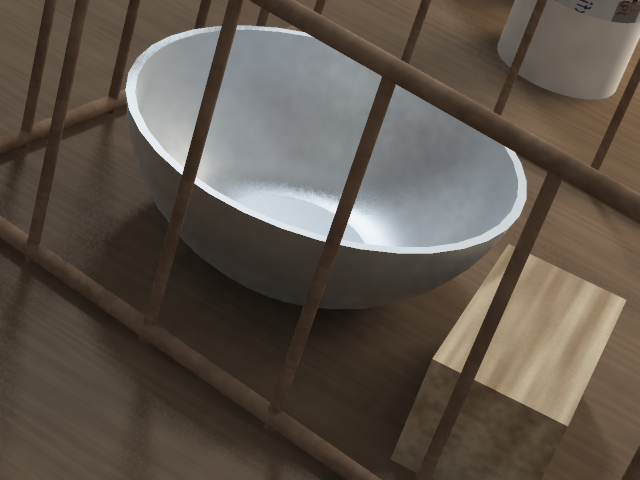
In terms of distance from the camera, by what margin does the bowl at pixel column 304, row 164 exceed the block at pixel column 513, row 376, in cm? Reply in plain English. In this image, the bowl at pixel column 304, row 164 is behind the block at pixel column 513, row 376 by roughly 12.0cm.
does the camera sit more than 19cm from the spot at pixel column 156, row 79 yes
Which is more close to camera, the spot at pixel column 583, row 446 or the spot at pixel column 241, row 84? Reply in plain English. Comparing the spot at pixel column 583, row 446 and the spot at pixel column 241, row 84, the smaller distance from the camera belongs to the spot at pixel column 583, row 446.
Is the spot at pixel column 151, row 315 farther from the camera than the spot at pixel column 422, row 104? no
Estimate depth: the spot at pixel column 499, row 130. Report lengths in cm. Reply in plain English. The spot at pixel column 499, row 130 is at a depth of 32.5cm.
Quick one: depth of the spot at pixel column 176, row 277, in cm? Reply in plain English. From the viewpoint of this photo, the spot at pixel column 176, row 277 is 44.7cm away.
